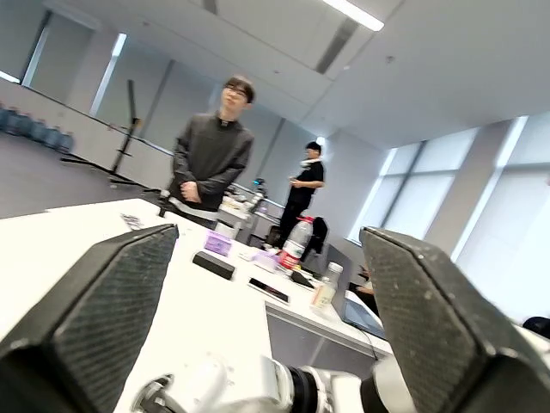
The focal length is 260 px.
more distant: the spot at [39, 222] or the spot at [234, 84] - The spot at [234, 84]
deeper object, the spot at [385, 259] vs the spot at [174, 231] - The spot at [174, 231]
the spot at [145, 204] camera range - 1321 millimetres
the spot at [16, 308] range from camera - 393 millimetres
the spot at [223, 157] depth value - 1483 millimetres
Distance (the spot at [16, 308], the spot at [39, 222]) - 370 millimetres
